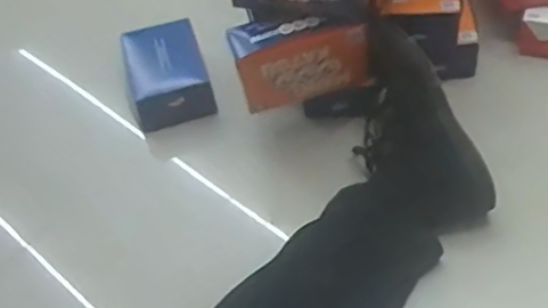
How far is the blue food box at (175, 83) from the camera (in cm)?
107.6
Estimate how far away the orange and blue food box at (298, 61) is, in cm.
94.9
